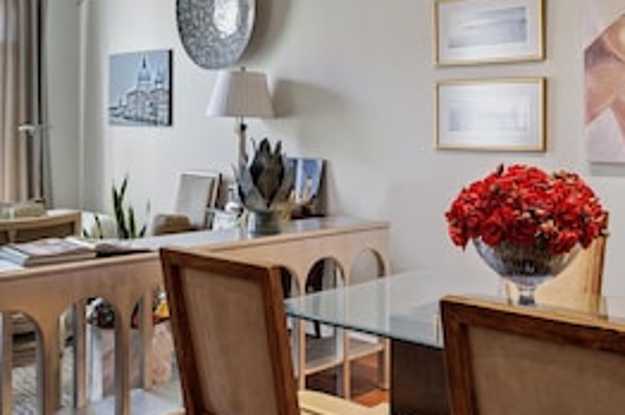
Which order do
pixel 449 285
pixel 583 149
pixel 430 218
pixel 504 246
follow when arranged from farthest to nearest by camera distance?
pixel 430 218
pixel 583 149
pixel 449 285
pixel 504 246

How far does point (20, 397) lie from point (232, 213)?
144 centimetres

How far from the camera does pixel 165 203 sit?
599cm

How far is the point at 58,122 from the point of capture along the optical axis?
6.71 m

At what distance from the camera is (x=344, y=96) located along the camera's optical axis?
4639 mm

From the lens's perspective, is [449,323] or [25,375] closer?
[449,323]

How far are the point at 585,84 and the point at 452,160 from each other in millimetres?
819

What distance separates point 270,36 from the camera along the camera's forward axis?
5.08m

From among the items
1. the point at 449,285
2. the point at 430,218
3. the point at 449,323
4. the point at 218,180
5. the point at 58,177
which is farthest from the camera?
the point at 58,177

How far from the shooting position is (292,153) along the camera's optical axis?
499 cm

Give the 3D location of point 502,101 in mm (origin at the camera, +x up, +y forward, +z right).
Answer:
(503, 3838, 891)

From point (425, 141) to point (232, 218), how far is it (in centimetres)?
118

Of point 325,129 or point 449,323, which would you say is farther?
point 325,129

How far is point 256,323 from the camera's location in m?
1.98

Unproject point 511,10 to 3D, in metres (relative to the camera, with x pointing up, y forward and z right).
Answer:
(0.92, 3.76, 0.93)

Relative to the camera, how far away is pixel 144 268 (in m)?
3.11

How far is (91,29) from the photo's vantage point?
664cm

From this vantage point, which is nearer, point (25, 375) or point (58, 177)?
point (25, 375)

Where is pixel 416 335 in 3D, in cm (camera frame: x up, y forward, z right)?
(-33, 224, 28)

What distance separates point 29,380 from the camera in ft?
13.9

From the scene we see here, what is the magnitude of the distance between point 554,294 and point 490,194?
776 millimetres

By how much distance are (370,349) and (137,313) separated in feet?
4.44

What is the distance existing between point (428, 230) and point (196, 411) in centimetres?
220
